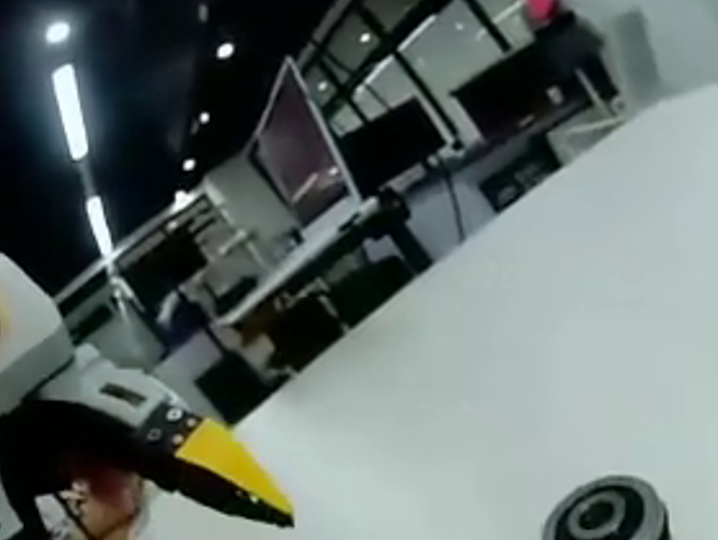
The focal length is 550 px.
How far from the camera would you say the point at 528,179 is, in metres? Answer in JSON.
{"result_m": 2.24}
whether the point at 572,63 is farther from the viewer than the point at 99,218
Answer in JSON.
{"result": false}
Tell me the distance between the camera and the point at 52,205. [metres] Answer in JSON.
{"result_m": 3.83}
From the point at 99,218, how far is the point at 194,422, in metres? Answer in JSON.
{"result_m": 4.85}
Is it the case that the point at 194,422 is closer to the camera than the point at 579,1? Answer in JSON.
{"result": true}
